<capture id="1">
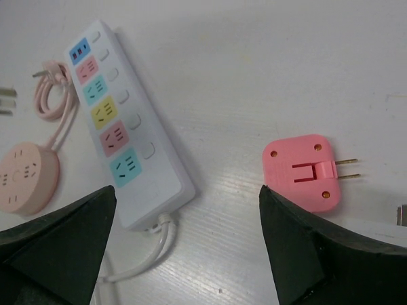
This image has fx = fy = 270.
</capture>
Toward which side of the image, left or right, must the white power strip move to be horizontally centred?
Right
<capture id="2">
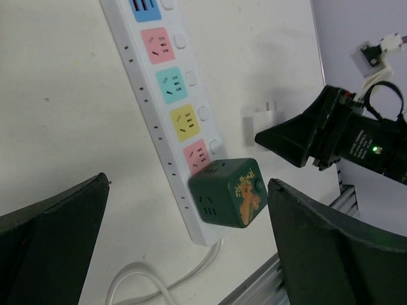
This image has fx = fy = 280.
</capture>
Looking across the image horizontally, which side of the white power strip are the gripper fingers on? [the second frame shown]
Right
